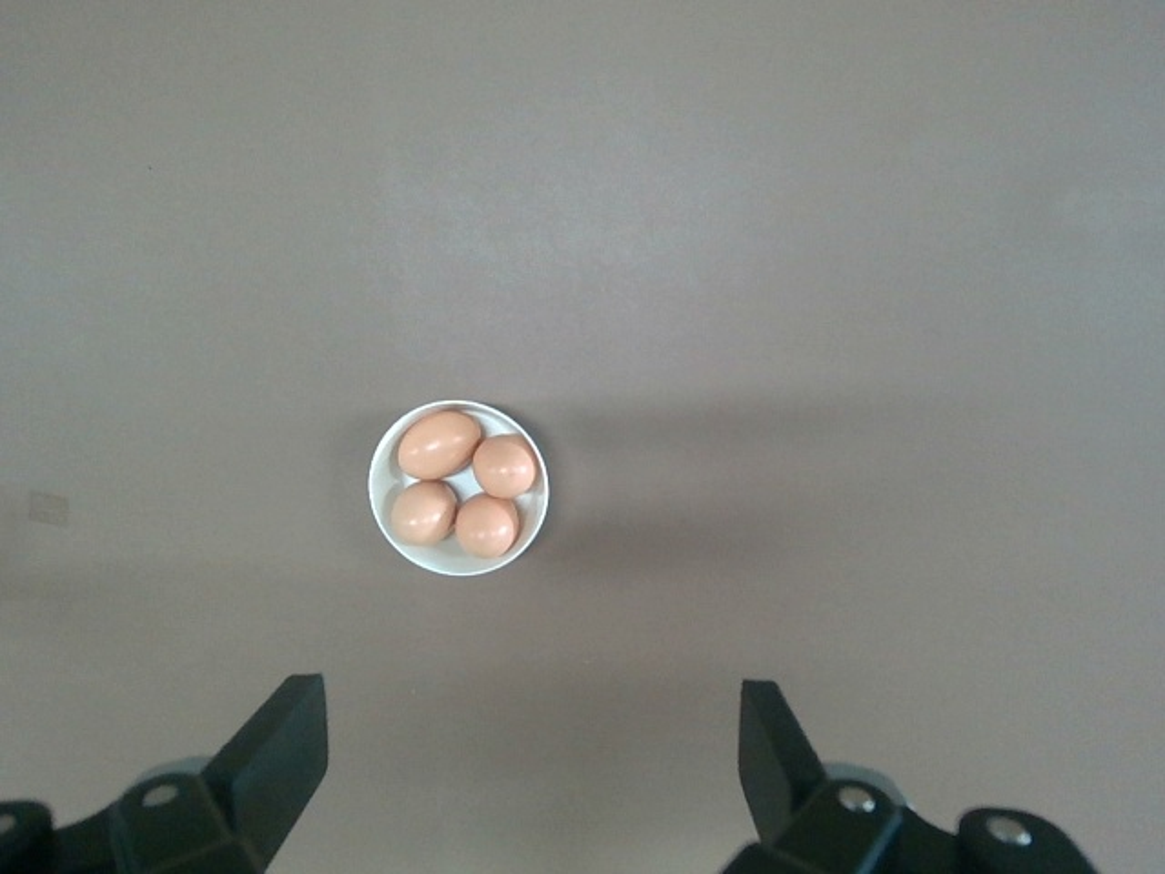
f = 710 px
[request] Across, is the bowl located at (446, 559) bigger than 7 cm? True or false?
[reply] True.
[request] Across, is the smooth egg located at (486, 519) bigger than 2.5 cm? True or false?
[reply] True.
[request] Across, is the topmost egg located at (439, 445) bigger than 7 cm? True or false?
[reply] False.
